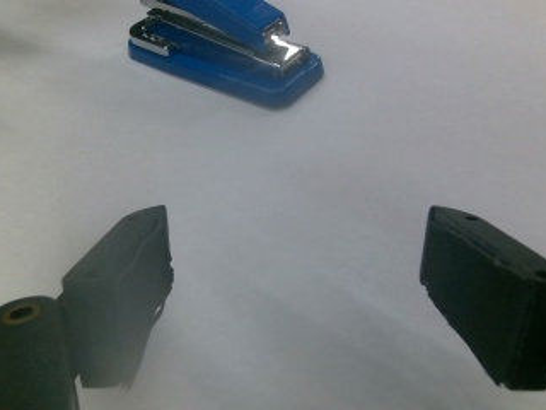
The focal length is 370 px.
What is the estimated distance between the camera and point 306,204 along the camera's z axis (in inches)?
6.33

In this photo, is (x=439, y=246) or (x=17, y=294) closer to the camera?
(x=439, y=246)

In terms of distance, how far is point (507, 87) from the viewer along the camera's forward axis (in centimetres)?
20.2

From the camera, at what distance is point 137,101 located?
218mm

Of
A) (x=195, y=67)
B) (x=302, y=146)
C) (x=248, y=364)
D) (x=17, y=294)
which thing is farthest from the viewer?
(x=195, y=67)

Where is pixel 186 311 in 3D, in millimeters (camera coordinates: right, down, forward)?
(-31, 39, 133)

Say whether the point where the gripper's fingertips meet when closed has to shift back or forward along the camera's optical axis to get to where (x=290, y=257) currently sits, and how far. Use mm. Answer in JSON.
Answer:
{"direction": "forward", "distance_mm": 32}

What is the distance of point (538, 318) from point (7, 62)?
1.095 feet

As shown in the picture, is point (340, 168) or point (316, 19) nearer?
point (340, 168)

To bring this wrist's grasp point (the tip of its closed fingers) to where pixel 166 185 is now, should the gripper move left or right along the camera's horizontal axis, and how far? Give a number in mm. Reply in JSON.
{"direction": "left", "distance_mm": 56}

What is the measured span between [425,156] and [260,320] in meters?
0.108

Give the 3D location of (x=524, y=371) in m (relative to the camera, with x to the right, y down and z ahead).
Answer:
(0.046, 0.031, 0.069)

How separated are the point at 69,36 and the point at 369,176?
0.259 metres

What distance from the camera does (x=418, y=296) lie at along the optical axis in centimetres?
13.1

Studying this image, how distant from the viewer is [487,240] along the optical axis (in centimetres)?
7.8

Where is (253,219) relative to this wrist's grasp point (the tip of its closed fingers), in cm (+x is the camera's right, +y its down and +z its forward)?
(-1.4, 0.0, 4.5)

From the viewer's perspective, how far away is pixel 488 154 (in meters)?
0.172

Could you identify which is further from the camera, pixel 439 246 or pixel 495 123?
pixel 495 123

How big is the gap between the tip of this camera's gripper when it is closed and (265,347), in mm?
43

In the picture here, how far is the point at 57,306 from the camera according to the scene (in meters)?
0.062

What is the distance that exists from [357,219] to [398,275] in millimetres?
29

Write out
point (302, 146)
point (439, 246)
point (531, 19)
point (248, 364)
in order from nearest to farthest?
point (439, 246)
point (248, 364)
point (302, 146)
point (531, 19)

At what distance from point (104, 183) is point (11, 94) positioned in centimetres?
12.2

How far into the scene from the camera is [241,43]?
0.678 feet

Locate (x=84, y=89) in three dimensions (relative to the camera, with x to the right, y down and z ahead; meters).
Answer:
(-0.120, -0.073, 0.231)

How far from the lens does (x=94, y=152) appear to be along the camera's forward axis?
0.628 feet

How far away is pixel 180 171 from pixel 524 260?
0.144m
